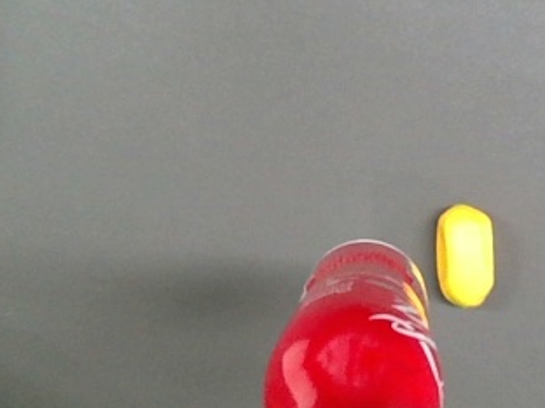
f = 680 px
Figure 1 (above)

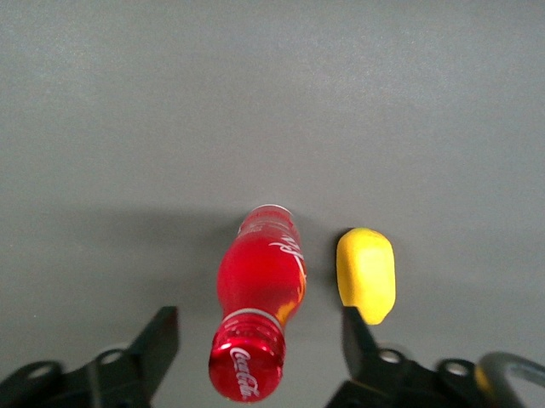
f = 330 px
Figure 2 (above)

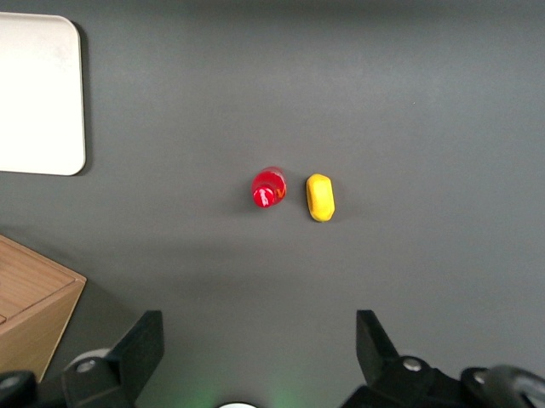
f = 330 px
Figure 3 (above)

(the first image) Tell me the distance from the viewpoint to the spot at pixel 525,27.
It's 0.513 metres away.
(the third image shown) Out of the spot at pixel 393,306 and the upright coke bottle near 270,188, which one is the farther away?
The spot at pixel 393,306 is more distant.
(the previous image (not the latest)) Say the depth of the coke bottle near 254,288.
That's 0.146 metres.
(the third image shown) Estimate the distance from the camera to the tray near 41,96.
Maybe 0.574 metres.
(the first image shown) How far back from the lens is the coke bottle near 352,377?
Roughly 0.161 metres.
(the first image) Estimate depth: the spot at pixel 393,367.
0.167 metres, roughly.
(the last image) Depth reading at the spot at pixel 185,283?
Depth: 0.630 metres.
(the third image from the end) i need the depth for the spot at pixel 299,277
Around 0.576 metres.
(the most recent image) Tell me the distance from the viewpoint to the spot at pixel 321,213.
I'd estimate 0.552 metres.
